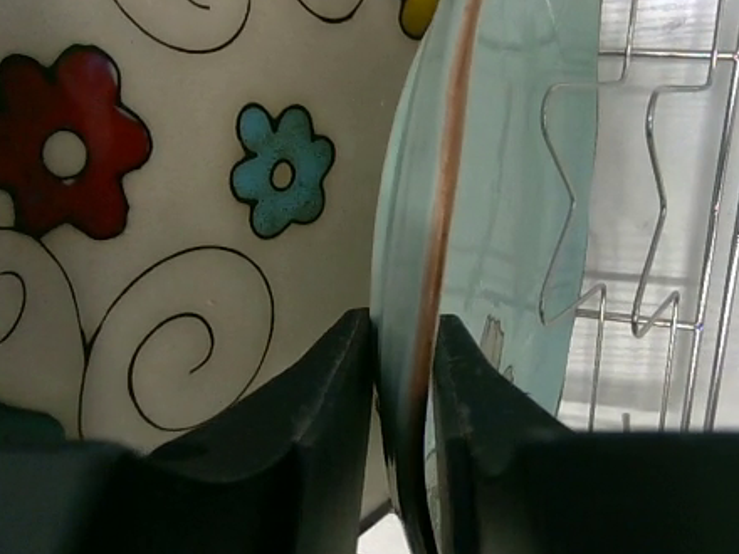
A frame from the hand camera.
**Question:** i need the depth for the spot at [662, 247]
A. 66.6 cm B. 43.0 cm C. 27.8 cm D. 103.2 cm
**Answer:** C. 27.8 cm

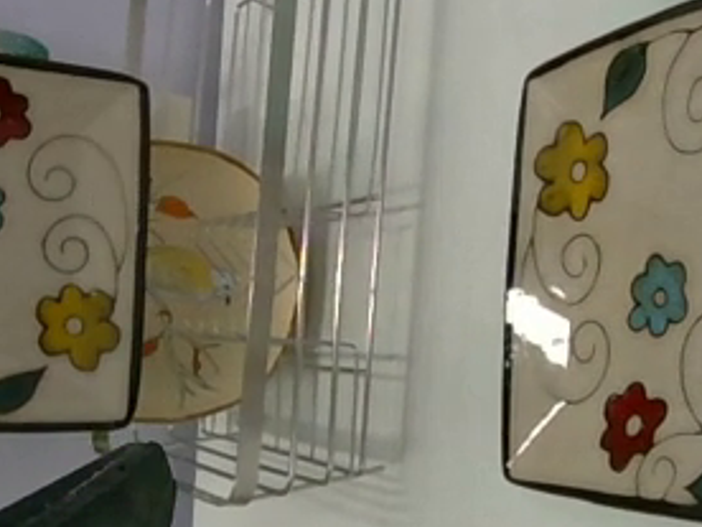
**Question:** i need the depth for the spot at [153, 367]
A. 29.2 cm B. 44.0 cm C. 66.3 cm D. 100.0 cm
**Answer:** C. 66.3 cm

